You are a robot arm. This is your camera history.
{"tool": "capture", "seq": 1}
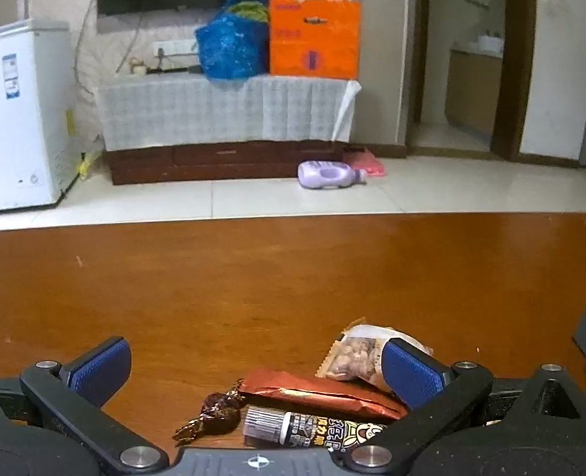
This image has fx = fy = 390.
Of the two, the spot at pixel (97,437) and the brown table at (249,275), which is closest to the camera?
The spot at pixel (97,437) sits closer.
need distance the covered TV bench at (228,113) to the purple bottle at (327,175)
Estimated: 54.1 cm.
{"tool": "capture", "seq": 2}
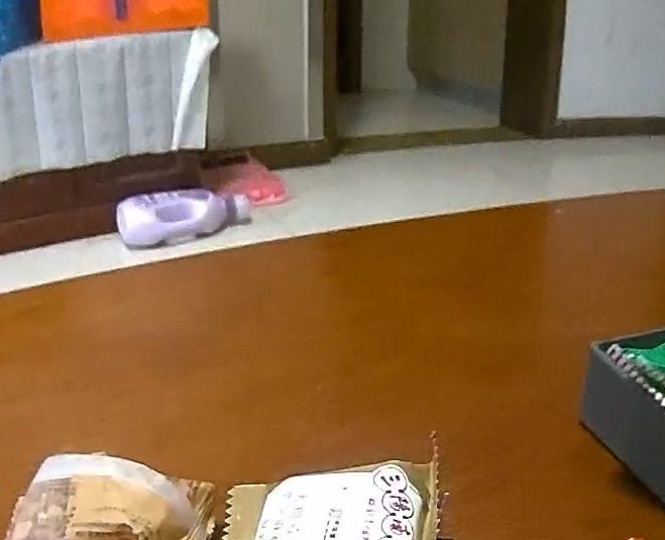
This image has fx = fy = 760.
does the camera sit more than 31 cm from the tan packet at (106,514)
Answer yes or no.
No
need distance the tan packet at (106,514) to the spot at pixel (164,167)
Somewhere around 174.5 cm.
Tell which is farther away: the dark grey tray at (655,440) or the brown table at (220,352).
Farther: the brown table
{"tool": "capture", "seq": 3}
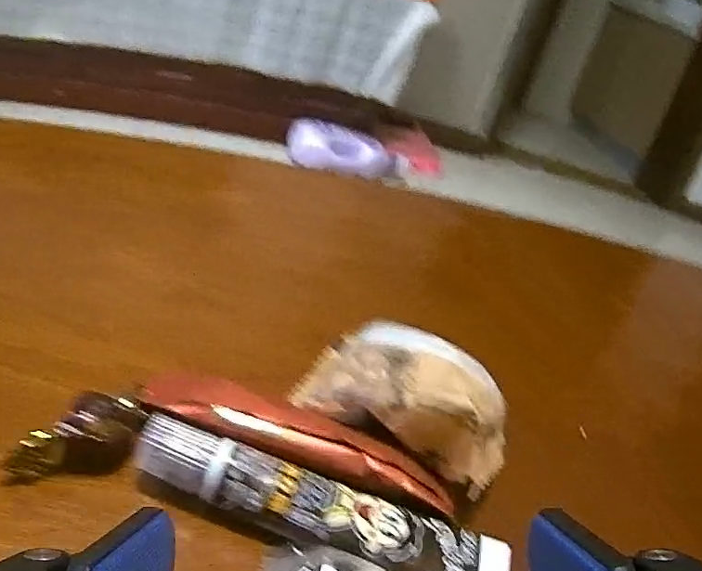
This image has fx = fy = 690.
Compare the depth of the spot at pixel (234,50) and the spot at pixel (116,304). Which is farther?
The spot at pixel (234,50).
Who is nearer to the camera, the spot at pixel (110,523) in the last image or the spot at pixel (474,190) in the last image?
The spot at pixel (110,523) in the last image.
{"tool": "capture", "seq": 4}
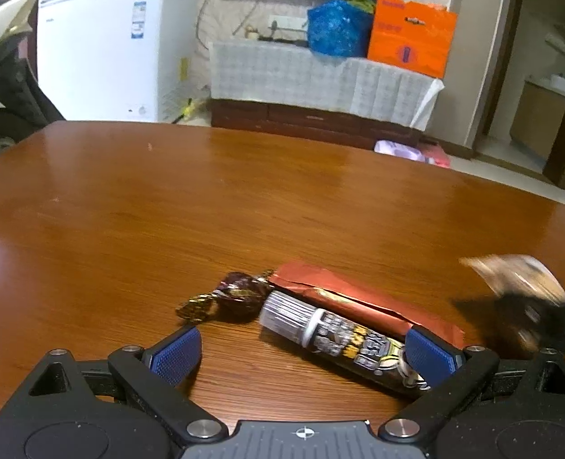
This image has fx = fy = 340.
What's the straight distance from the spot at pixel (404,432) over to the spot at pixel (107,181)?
Roughly 33.4 cm.
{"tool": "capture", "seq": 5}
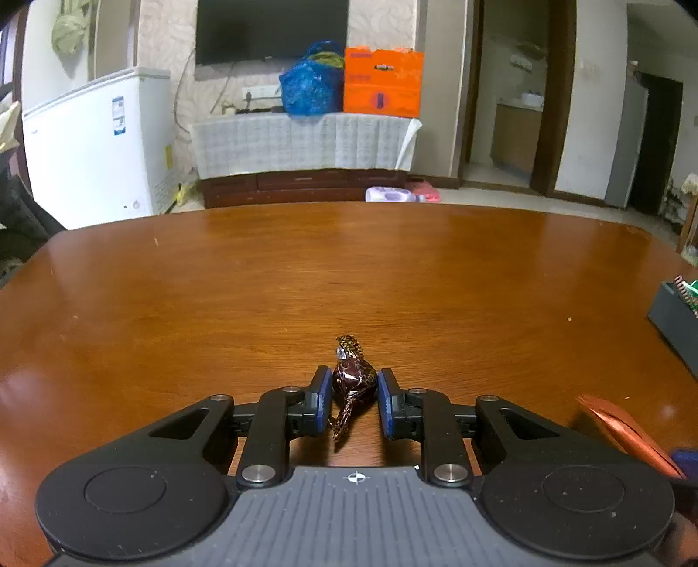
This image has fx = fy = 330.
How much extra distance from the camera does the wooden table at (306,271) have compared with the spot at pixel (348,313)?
Looks like 4.6 cm.
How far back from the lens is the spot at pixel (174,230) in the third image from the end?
I'd say 37.9 cm.
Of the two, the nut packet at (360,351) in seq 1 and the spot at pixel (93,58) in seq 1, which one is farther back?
The spot at pixel (93,58) in seq 1 is deeper.
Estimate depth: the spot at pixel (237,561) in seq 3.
Roughly 20.6 cm.
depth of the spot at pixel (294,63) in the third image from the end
180.5 cm.
